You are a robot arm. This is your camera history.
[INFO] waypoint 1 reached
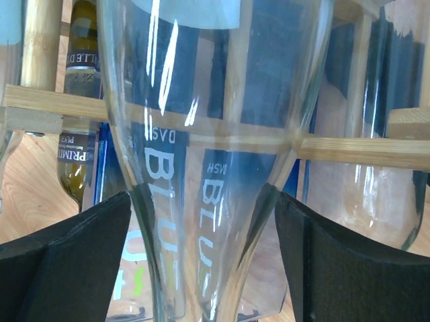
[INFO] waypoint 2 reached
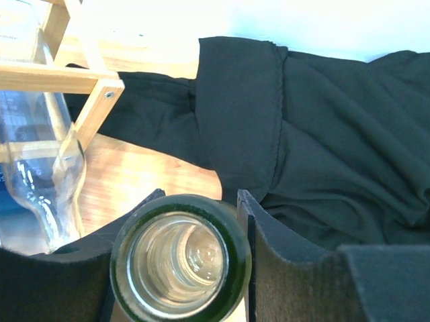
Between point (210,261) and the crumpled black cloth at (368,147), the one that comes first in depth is point (210,261).
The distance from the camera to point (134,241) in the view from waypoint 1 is 7.1 inches.
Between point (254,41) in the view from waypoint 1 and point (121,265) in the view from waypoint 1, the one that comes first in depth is point (254,41) in the view from waypoint 1.
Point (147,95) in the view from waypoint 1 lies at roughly 3.9 inches from the camera.
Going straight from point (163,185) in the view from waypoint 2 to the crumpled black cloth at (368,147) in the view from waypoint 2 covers 9.6 inches.
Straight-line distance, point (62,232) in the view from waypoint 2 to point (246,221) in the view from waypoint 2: 6.9 inches.
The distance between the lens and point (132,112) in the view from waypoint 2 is 14.3 inches.
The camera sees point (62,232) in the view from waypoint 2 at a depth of 8.6 inches.
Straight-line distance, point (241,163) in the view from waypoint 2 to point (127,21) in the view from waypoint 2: 11.5 inches.
